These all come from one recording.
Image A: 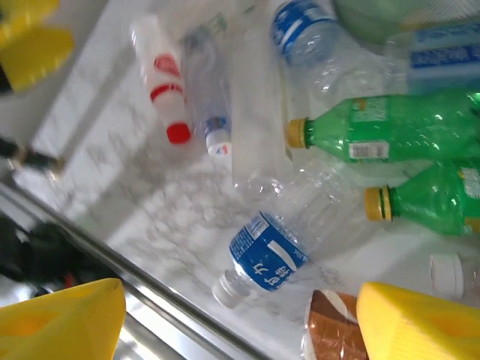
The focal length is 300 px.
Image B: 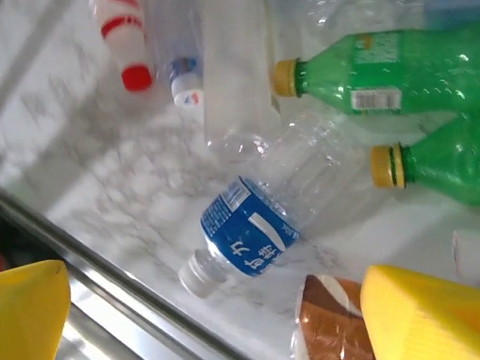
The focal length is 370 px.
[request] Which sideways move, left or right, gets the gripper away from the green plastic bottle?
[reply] Left.
